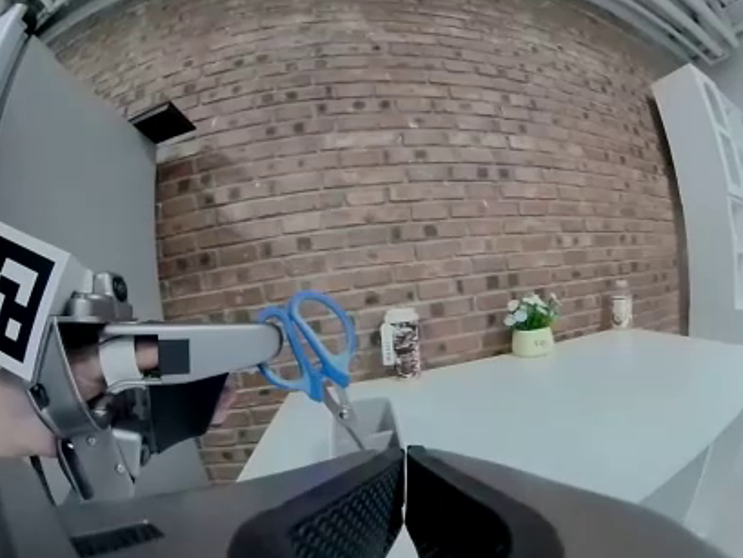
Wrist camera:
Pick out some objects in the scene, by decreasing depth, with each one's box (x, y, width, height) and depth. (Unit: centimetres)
- potted flower plant: [505, 293, 55, 65]; 73.2 cm
- white pen holder: [331, 398, 69, 58]; 39.8 cm

